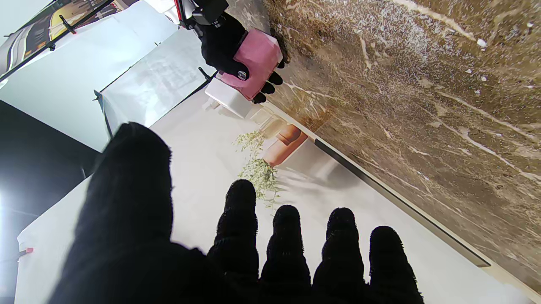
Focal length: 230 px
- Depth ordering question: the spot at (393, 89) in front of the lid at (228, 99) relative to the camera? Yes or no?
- yes
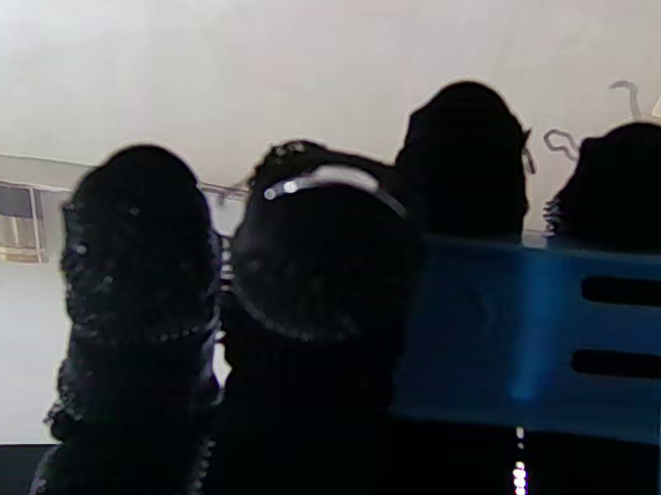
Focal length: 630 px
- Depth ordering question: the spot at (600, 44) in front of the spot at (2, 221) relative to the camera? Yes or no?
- yes
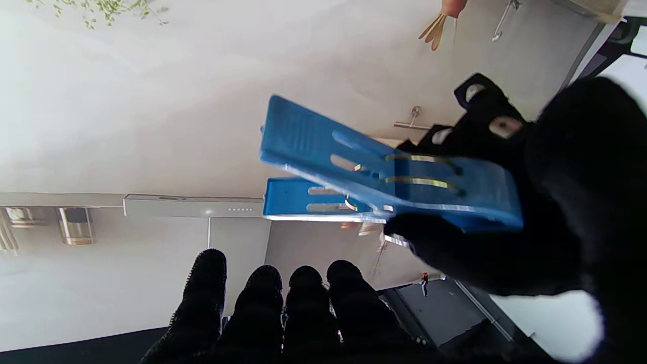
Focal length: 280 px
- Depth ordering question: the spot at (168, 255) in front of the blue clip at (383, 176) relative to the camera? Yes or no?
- no
